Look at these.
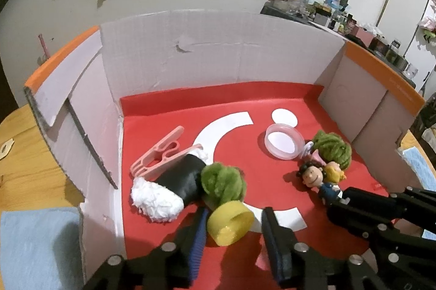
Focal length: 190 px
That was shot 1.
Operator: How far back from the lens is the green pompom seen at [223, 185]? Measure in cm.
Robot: Depth: 11.5 centimeters.
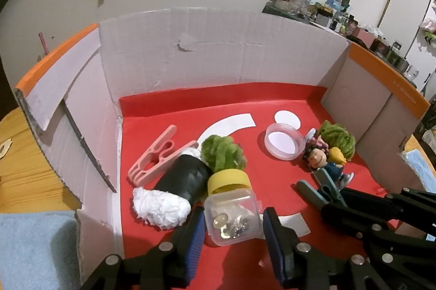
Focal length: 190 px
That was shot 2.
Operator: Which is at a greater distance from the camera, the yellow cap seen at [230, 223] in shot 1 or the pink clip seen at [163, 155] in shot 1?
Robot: The more distant is the pink clip.
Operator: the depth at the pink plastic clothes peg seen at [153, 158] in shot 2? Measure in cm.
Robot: About 14.2 centimeters from the camera.
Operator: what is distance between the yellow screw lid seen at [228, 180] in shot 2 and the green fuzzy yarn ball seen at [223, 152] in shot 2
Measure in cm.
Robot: Just about 2.1 centimeters.
